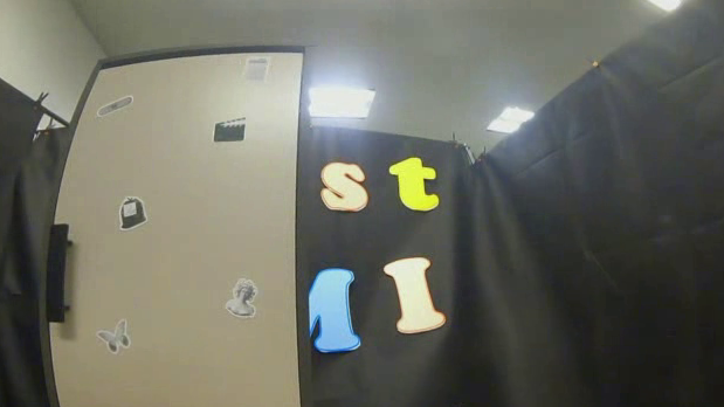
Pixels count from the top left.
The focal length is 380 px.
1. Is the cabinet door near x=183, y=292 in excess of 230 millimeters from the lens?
yes
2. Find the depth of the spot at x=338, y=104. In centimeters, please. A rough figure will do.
Roughly 327 centimeters from the viewpoint.
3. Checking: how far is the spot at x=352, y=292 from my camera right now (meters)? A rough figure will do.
About 1.26 meters from the camera.
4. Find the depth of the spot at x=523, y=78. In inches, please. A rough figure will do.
That's 108 inches.
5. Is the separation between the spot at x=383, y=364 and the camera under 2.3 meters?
yes
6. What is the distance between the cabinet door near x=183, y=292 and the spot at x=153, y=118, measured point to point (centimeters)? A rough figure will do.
30 centimeters
